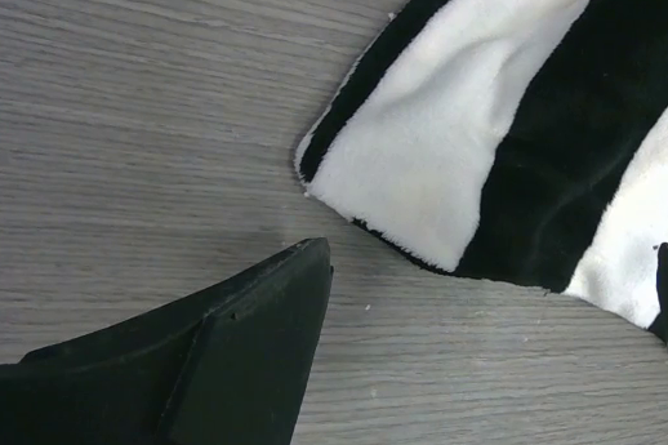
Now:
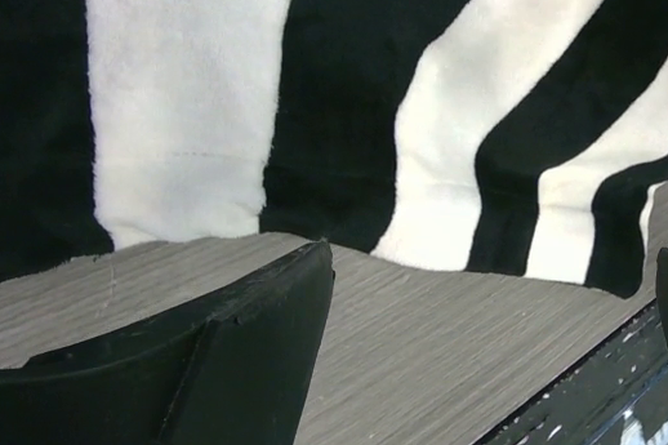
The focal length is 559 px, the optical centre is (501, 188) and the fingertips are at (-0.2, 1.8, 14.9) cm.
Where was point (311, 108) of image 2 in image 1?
out of view
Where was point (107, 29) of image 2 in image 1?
out of view
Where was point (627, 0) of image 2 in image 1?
out of view
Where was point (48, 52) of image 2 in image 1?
[636, 117]
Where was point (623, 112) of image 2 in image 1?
out of view
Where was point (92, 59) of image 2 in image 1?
[651, 133]
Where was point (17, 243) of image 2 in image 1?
[534, 251]
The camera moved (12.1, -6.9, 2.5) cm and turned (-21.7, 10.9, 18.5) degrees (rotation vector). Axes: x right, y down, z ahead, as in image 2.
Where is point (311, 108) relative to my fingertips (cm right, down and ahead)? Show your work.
In image 1: out of view, so can't triangulate
Estimated depth: about 21.3 cm
Right of the camera = (x - centre x) * depth / focal length = (311 - 501) * 21.3 / 559 = -7.2 cm
Down from the camera = (y - centre y) * depth / focal length = (108 - 188) * 21.3 / 559 = -3.0 cm
Offset = (right, down, depth) - fingertips = (-7.2, -3.0, 21.3) - (-0.2, 1.8, 14.9) = (-7.0, -4.8, 6.4) cm
Between the fingers? no
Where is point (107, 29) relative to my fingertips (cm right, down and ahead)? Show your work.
In image 1: out of view, so can't triangulate
Estimated depth: about 16.3 cm
Right of the camera = (x - centre x) * depth / focal length = (107 - 501) * 16.3 / 559 = -11.5 cm
Down from the camera = (y - centre y) * depth / focal length = (29 - 188) * 16.3 / 559 = -4.6 cm
Offset = (right, down, depth) - fingertips = (-11.5, -4.6, 16.3) - (-0.2, 1.8, 14.9) = (-11.3, -6.4, 1.4) cm
Between the fingers? no
